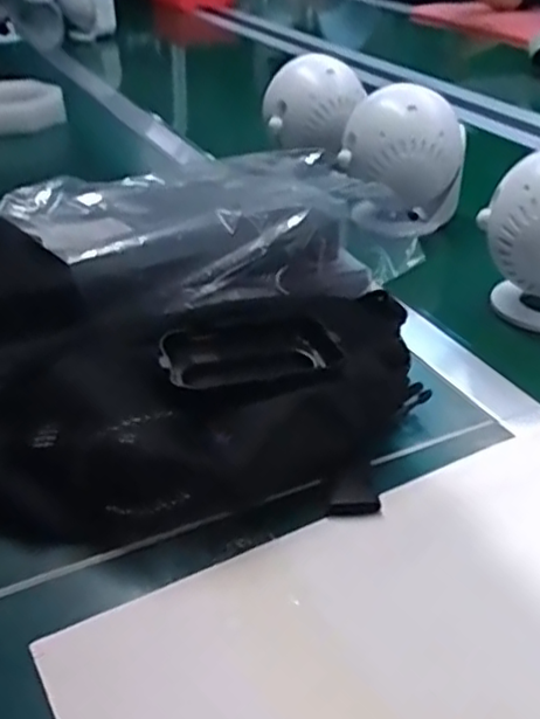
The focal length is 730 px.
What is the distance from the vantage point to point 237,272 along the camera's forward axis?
1.642 ft

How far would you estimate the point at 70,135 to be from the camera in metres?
1.167

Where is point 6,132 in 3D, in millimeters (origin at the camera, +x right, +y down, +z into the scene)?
(-353, -301, 1033)

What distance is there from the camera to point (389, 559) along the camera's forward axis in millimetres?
382

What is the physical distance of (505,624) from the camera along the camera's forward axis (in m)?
0.345

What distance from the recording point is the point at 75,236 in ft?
1.723

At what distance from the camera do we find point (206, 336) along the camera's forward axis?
0.480 m

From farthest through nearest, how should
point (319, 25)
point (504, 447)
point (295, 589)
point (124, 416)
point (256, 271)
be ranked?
1. point (319, 25)
2. point (256, 271)
3. point (504, 447)
4. point (124, 416)
5. point (295, 589)

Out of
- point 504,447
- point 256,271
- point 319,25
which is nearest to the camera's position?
point 504,447

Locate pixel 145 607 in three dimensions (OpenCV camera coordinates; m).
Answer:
(-0.063, 0.125, 0.361)

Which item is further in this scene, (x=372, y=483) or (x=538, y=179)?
(x=538, y=179)

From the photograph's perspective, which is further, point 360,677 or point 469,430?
point 469,430

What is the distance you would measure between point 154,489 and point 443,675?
17.8cm

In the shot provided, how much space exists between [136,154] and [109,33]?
407 mm

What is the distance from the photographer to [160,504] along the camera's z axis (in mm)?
400

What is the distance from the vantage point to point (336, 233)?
1.729 feet

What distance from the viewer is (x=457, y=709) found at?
0.311m

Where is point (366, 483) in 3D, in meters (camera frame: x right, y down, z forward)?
(0.057, 0.074, 0.431)

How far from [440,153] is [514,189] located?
0.188m

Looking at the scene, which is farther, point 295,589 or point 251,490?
point 251,490

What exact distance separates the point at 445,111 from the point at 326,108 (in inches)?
5.51

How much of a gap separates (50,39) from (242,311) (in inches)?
60.10

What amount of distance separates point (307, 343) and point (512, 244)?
0.180 metres
